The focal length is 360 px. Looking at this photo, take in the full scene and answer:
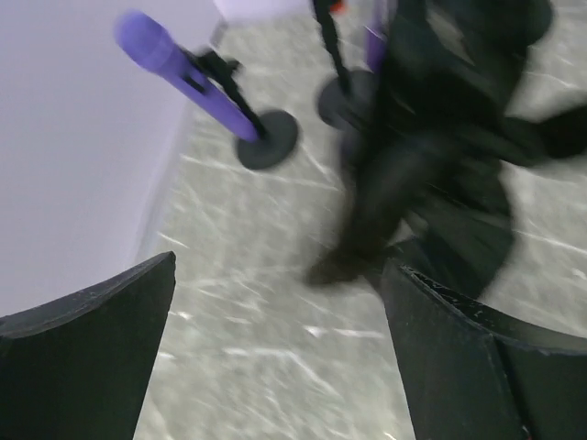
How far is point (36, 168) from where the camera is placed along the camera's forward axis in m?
0.451

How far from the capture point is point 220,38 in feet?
2.495

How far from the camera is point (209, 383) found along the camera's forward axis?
1.518ft

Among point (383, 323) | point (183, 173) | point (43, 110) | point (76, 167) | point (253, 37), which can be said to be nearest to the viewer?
point (383, 323)

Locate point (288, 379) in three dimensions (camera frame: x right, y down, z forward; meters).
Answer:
(-0.005, 0.189, 0.432)

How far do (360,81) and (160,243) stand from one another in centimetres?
41.5

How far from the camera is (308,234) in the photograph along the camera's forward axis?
1.645 ft

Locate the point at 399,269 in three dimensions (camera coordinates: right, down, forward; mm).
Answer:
(38, 17, 127)

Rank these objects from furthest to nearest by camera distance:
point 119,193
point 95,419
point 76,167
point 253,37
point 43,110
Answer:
point 253,37 > point 119,193 > point 76,167 > point 43,110 > point 95,419

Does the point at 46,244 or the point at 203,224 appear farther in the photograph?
the point at 203,224

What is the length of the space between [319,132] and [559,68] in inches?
13.13

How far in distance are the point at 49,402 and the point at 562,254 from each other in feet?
1.531

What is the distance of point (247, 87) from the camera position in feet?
2.194

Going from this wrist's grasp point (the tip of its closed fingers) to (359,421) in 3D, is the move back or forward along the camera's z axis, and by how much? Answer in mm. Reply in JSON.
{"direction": "forward", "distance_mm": 239}

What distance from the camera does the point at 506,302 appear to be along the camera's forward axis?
1.269 feet

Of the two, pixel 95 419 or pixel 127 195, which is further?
pixel 127 195

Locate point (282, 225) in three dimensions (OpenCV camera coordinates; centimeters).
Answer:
(-1.4, 0.4, 52.2)

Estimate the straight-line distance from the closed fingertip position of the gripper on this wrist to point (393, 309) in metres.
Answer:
0.049

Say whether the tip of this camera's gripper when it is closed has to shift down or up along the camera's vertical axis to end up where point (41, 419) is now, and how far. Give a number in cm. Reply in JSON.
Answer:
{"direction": "down", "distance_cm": 2.2}

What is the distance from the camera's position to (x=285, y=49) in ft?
2.215

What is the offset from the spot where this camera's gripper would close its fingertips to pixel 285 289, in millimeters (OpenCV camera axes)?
(-3, 72, 331)

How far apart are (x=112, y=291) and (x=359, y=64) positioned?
592mm

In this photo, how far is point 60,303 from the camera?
0.303 feet

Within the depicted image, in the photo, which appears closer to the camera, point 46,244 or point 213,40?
point 46,244

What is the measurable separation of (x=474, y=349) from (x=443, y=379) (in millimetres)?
19

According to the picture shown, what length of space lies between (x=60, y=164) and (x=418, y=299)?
0.527m

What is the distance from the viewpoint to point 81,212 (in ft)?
1.694
